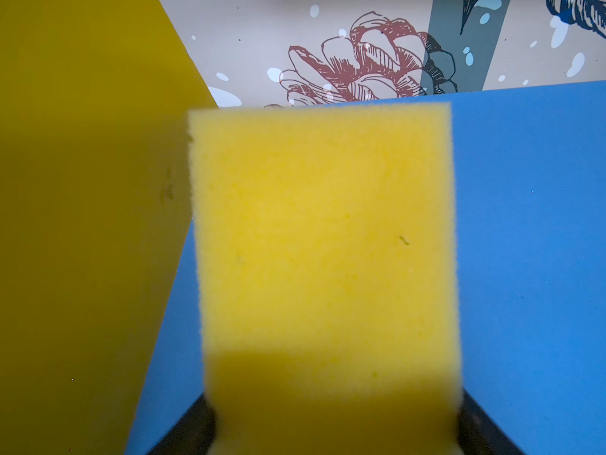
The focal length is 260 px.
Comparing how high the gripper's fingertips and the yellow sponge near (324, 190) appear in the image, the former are lower.
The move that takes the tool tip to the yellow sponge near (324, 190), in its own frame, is 0.2 cm left, 6.6 cm up and 0.2 cm back.
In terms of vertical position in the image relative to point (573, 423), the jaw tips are further up.
